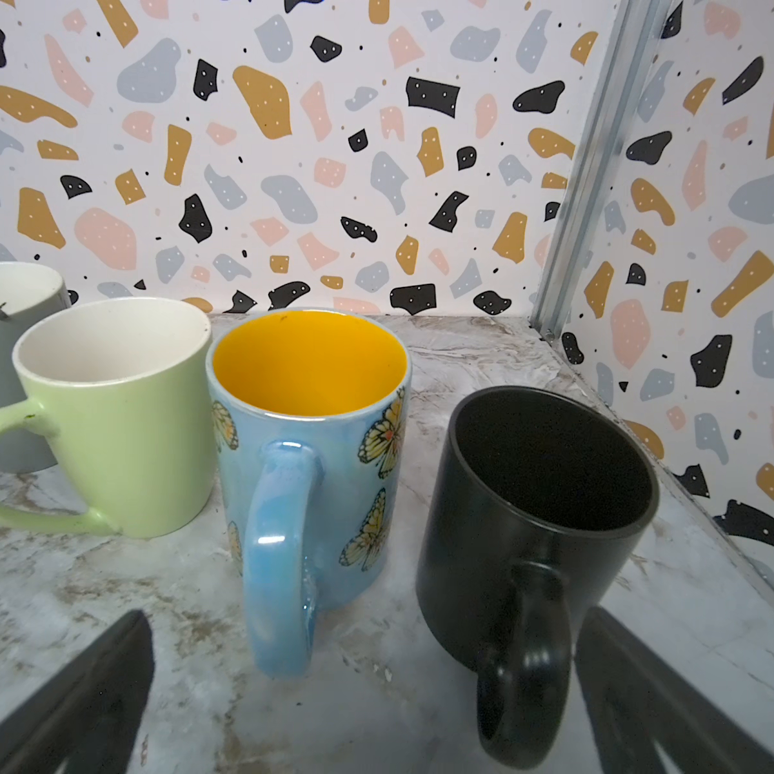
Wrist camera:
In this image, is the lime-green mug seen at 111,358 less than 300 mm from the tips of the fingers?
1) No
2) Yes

2

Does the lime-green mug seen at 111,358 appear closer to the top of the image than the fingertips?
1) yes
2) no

1

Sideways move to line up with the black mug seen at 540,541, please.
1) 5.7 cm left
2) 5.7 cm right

2

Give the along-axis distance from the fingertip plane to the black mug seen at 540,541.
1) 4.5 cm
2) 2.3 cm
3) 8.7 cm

1

